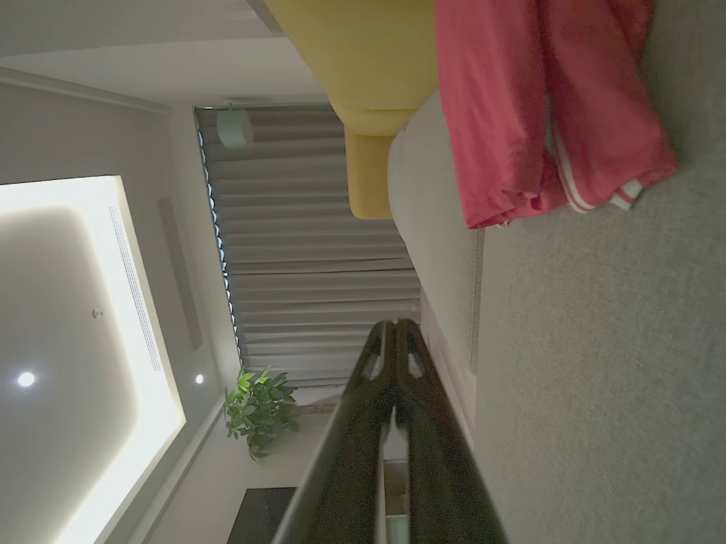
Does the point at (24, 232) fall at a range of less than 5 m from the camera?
Yes.
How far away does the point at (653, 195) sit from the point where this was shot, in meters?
Somewhere near 0.140 m.
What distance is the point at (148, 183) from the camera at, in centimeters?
I'd estimate 319.5 cm.
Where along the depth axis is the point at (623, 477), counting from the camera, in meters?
Looks like 0.152 m.
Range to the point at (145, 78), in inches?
89.1 in.
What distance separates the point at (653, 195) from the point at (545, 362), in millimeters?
121 mm or so.
